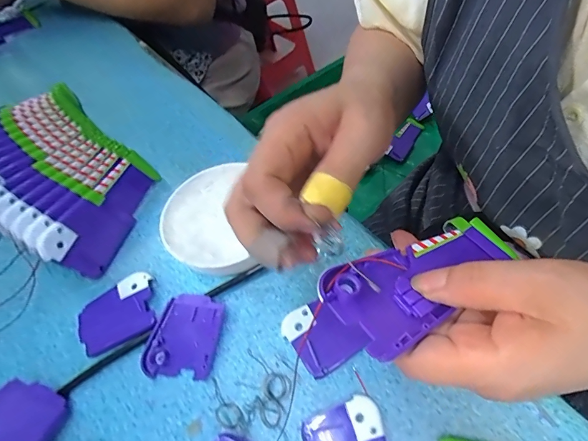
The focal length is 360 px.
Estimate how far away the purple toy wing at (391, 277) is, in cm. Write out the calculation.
Endpoints: (349, 327), (479, 218)
True size ≈ 9.3 cm
Size in pixels = sqrt((479 - 349)^2 + (327 - 218)^2) = 170 px
Depth = focal length * true size / size in pixels = 360 * 9.3 / 170 = 19.7 cm
